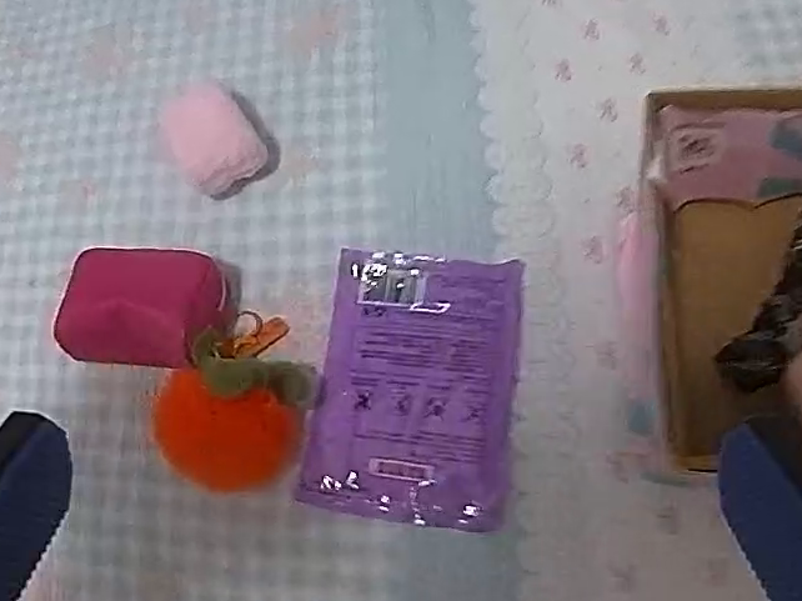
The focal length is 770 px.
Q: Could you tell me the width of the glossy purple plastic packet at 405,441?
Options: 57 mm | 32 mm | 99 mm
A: 99 mm
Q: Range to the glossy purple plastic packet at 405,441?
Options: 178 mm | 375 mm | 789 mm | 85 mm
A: 375 mm
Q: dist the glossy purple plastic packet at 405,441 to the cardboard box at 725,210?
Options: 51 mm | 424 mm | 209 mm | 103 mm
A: 209 mm
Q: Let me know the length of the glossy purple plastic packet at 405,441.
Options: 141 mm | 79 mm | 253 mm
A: 141 mm
